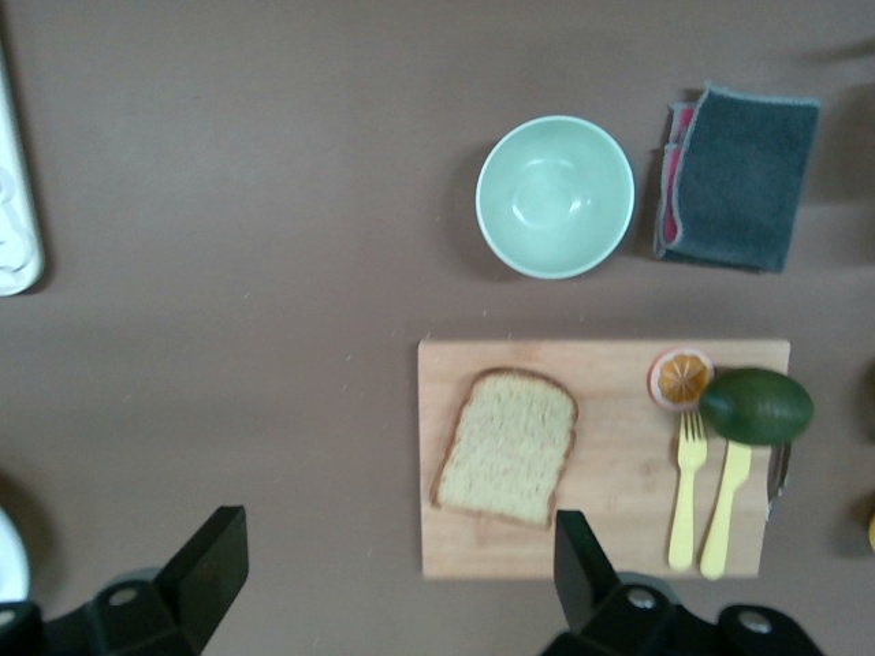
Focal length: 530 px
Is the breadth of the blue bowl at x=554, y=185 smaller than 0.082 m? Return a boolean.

False

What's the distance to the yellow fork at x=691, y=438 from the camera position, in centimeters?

~47.8 cm.

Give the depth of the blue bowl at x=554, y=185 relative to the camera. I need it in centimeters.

~43.8 cm.

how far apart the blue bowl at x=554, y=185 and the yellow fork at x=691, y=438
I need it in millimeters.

~259 mm.

